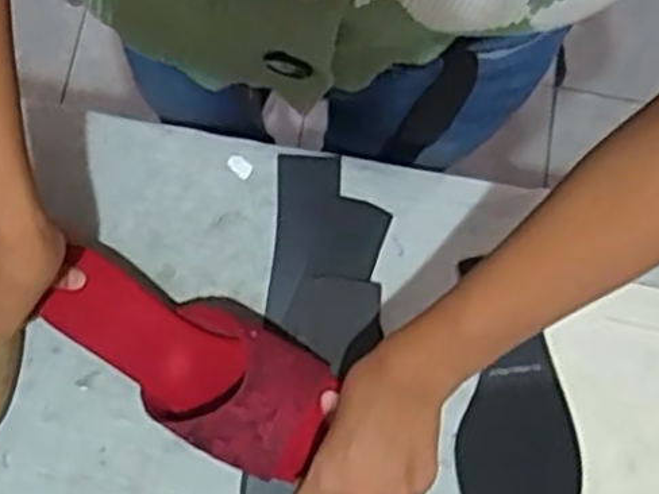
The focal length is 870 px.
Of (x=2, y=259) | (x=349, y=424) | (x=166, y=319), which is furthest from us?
(x=166, y=319)

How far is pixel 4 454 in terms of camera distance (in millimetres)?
593

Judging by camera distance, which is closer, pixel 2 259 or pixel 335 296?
pixel 2 259

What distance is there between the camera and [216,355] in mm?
586

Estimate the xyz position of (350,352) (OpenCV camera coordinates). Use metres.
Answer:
(0.012, 0.074, 0.628)

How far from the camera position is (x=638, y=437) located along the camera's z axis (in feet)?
2.11

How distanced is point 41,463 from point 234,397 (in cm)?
15.5

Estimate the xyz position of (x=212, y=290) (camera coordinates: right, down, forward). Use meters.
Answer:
(-0.086, 0.032, 0.630)

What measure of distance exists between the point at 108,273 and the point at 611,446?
1.184ft

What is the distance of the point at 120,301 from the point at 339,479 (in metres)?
0.18

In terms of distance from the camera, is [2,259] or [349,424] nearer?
[2,259]

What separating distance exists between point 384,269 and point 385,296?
2.0 centimetres

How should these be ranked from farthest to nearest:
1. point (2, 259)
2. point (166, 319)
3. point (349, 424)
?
point (166, 319) > point (349, 424) > point (2, 259)

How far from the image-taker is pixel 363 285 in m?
0.63

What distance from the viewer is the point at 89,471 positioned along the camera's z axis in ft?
1.95

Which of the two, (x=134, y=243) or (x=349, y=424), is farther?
(x=134, y=243)

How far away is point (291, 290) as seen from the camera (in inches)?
24.93

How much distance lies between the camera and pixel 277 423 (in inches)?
22.10

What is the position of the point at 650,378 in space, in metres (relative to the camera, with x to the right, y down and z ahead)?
(0.215, 0.088, 0.648)

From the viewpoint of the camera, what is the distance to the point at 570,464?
0.63m

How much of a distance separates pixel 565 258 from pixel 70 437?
357 mm

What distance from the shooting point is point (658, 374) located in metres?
0.65

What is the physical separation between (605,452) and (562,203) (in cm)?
26.9
